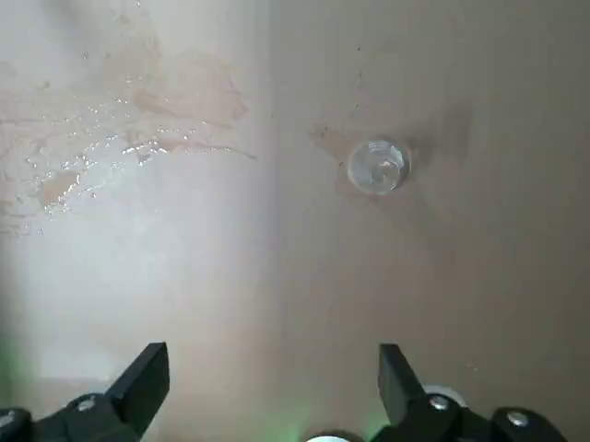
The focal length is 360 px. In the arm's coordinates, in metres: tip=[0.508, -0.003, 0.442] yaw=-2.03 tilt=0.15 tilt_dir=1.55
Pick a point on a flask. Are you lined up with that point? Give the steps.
Flask: at (380, 167)
Where the gripper would land: (329, 208)
Offset right in the picture ≈ 0.079 m
Offset up in the picture ≈ 0.066 m
Picture right, in the arm's axes = (cos(yaw), sin(yaw)) = (cos(-2.03), sin(-2.03)) = (-0.443, -0.896)
Picture up, in the arm's axes = (-sin(yaw), cos(yaw)) = (0.896, -0.443)
Move = offset right * picture right + offset up * picture up = 0.079 * (-0.443, -0.896) + 0.066 * (0.896, -0.443) = (0.024, -0.100) m
New position = tip + move = (0.508, -0.003) + (0.024, -0.100) = (0.532, -0.103) m
Distance to move = sqrt(0.024^2 + (-0.100)^2) = 0.103 m
Lined up (within 0.02 m)? 0.103 >= 0.02, so no
